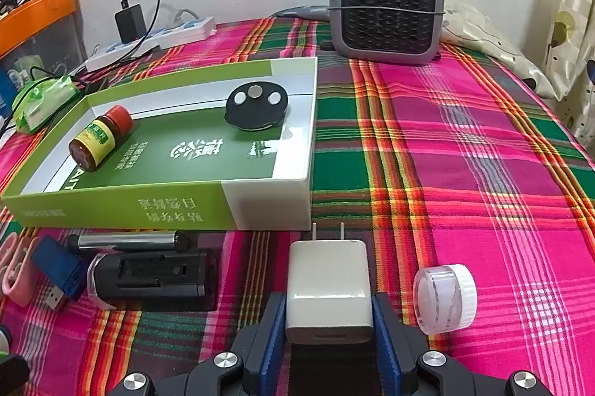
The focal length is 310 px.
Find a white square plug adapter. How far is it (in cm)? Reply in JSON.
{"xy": [329, 304], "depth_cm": 10.9}
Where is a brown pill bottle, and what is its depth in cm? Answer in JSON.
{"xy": [96, 142], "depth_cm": 18.0}
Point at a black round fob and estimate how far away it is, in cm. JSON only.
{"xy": [257, 106], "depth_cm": 20.6}
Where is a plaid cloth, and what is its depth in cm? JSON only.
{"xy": [443, 162], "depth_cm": 18.8}
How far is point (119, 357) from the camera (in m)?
0.11
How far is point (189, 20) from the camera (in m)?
0.44
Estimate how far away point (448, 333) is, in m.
0.12
